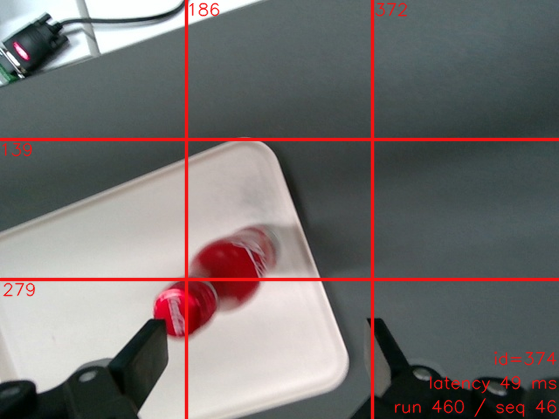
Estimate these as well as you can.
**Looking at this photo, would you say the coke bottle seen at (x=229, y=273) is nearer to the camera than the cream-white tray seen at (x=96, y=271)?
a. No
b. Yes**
b

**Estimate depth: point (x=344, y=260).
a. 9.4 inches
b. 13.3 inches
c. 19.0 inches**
b

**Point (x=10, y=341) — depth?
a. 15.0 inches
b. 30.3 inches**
a

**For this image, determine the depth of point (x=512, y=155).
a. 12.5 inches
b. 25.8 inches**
a

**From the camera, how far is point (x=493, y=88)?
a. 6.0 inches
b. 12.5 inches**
b

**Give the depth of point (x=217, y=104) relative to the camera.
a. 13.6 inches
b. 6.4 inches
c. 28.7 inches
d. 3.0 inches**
a

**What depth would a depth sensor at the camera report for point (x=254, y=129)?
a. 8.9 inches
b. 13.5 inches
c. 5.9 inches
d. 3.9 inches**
b

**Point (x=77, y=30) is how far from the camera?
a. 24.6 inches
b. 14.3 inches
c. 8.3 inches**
b

